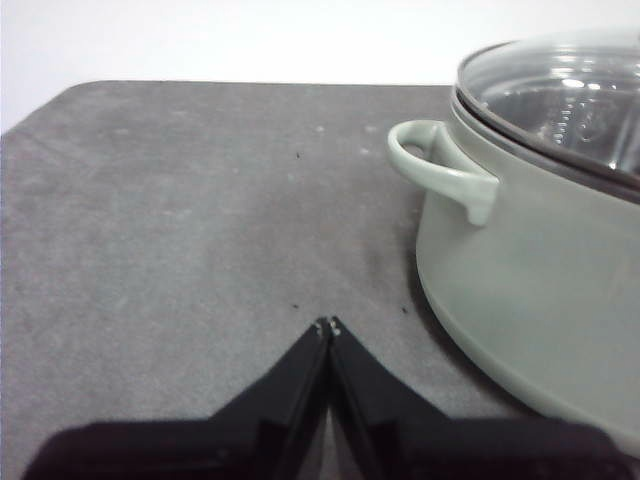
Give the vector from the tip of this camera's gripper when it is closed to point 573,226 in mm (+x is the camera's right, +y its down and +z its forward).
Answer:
(95, -32, 43)

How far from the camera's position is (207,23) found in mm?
697

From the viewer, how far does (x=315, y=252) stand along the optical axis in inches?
14.01

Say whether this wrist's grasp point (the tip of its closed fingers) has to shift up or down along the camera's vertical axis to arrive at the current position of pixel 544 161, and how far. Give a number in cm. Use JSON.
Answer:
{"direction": "up", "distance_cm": 5.8}

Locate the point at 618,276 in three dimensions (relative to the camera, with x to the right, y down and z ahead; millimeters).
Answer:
(109, 13, 170)

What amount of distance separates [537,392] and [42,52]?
2.678ft

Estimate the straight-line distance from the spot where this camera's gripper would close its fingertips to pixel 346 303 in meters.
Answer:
0.18

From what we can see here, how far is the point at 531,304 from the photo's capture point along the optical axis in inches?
7.97

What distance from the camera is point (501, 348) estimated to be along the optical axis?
0.734ft

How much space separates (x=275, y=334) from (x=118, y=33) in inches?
24.73

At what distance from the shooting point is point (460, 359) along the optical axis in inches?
10.65

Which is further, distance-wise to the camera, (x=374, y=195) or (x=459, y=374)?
(x=374, y=195)

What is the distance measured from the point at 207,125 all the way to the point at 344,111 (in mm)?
187

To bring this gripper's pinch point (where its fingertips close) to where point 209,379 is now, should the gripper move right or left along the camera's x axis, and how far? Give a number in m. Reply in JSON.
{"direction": "left", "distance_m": 0.066}

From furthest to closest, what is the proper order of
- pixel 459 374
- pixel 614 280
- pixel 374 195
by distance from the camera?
pixel 374 195, pixel 459 374, pixel 614 280

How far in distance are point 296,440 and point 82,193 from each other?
41.8cm

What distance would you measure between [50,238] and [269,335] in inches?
8.26

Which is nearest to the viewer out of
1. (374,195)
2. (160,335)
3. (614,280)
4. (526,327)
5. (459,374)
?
(614,280)

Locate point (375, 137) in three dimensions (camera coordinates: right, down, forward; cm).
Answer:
(5.8, -12.6, 55.3)

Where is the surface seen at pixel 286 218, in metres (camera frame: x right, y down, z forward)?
(-0.036, -0.020, 0.398)

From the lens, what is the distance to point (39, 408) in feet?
0.78

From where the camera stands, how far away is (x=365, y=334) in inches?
11.24

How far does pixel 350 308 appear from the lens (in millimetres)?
304

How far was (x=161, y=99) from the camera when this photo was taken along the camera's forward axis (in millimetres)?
656

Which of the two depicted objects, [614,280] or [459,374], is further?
[459,374]

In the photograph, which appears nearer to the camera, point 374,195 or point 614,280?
point 614,280

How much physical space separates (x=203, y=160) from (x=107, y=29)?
37.0cm
